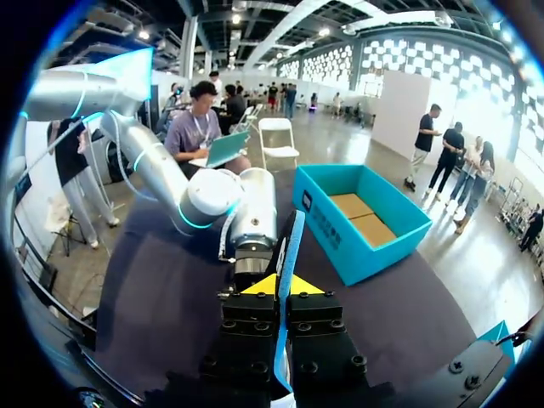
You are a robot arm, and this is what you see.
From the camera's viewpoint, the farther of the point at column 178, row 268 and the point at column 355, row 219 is the point at column 355, row 219.
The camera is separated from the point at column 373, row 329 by 29.0 cm.
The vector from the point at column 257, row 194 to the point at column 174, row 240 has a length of 29.4 cm.
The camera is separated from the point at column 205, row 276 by 37.1 cm.
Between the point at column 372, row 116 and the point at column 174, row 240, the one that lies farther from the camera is the point at column 372, row 116.
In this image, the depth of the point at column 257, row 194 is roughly 37.8 cm.
